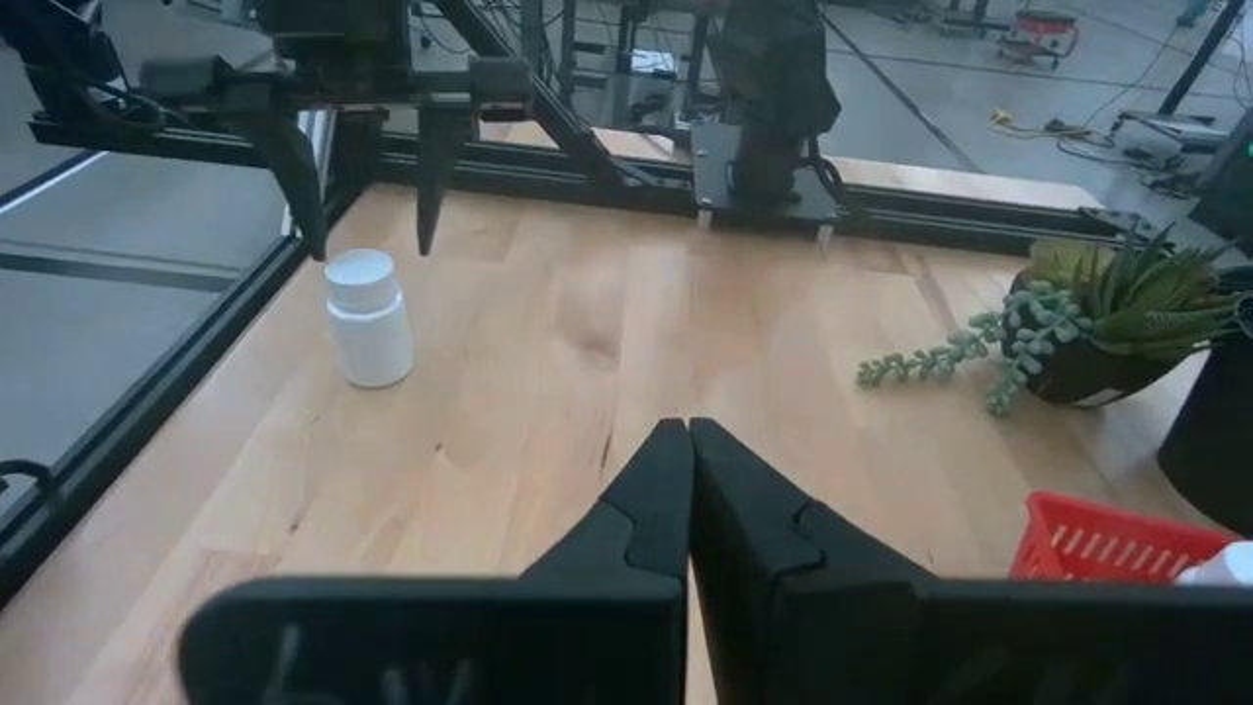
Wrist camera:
To move the black pot at <1203, 453> toward the frame edge it is already nearest, should the wrist yaw left or right?
(A) left
(B) right
(A) left
Is there more horizontal room between the black pot at <1203, 453> and the right edge of the photo than between it and the left edge?
(A) no
(B) yes
(A) no
